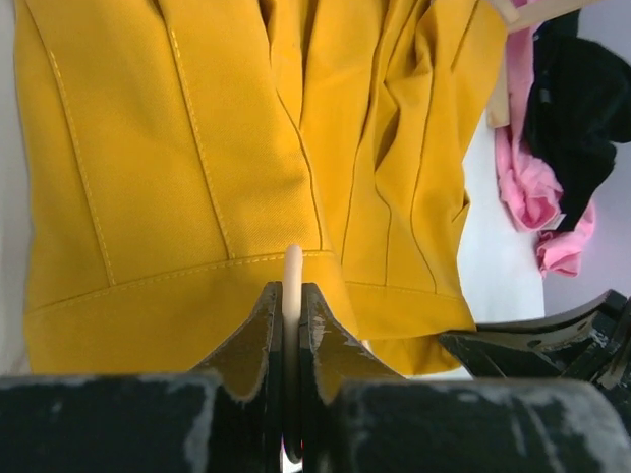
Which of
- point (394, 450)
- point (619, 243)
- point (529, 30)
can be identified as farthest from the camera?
point (619, 243)

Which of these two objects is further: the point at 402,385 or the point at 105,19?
the point at 105,19

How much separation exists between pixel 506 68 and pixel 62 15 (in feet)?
1.796

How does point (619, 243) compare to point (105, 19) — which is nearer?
point (105, 19)

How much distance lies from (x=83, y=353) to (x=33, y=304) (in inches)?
1.08

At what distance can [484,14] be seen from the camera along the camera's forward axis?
0.466 meters

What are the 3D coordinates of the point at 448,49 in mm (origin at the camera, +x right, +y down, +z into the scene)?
(116, -164, 390)

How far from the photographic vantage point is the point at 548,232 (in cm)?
68.4

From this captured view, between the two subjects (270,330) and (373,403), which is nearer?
(373,403)

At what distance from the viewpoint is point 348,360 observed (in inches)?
3.27

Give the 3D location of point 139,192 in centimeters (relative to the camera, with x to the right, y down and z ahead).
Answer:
(-6.0, -1.5, 14.7)

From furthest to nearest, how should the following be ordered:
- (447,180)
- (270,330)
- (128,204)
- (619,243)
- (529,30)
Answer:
(619,243) → (529,30) → (447,180) → (128,204) → (270,330)

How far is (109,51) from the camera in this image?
0.150 meters

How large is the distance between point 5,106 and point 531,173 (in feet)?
1.927

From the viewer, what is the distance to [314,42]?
267 millimetres

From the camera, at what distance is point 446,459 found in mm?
30

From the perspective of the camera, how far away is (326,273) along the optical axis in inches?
6.33

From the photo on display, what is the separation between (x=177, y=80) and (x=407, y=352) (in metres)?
0.261

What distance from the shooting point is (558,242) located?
663mm

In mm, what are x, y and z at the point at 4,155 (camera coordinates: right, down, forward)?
(-121, -32, 165)

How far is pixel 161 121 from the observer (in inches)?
5.88

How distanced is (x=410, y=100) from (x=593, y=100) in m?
0.358

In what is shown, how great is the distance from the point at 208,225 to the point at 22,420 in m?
0.120
